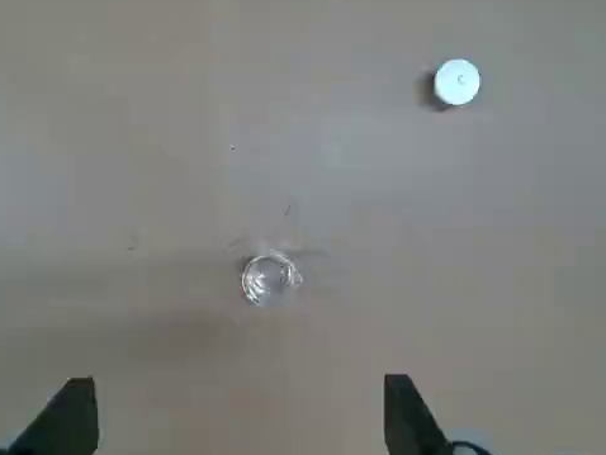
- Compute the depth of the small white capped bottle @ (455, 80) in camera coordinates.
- ~56.3 cm.
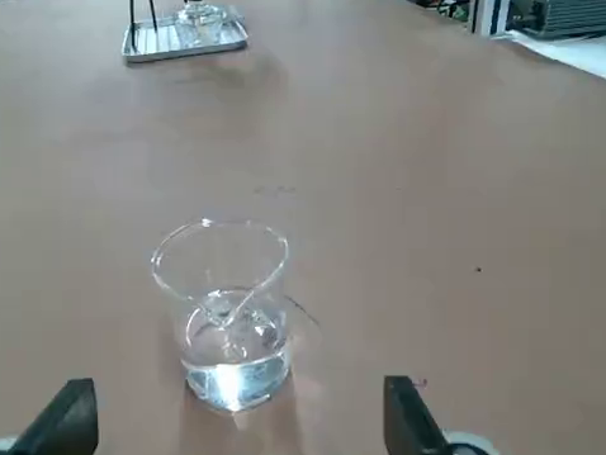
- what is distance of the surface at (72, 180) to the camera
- ~41.9 cm.
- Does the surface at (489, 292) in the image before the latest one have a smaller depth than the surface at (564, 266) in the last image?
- No.
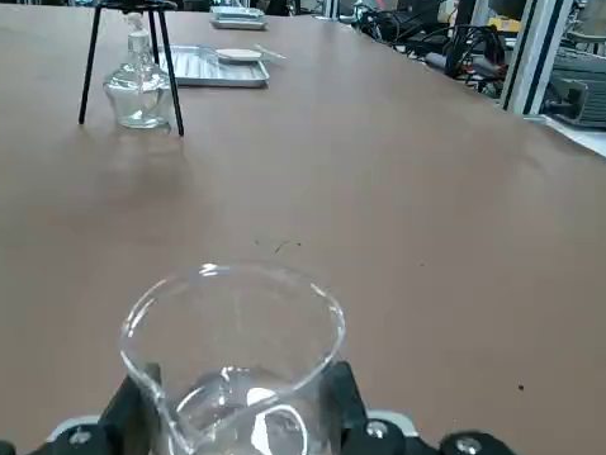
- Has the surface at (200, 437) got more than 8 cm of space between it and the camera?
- Yes.
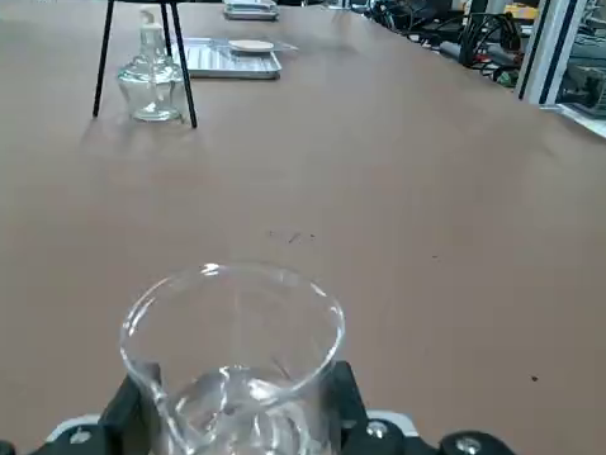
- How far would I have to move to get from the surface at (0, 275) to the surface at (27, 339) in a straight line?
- ~6.2 cm.
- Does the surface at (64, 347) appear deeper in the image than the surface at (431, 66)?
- No.
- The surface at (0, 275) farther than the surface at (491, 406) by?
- ~4.5 cm.
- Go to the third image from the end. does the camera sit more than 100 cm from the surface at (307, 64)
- No.
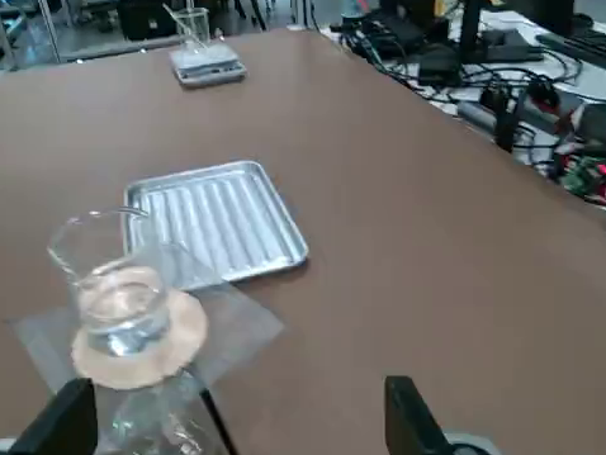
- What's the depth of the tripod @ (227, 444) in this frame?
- ~32.7 cm.
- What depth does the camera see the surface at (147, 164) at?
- ~76.6 cm.
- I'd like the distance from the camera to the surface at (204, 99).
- ~99.2 cm.
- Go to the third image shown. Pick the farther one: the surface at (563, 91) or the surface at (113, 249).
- The surface at (563, 91).
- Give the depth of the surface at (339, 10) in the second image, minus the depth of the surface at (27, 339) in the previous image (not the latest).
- 71.6 cm.
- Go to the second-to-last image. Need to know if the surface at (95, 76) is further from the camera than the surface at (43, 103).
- Yes.
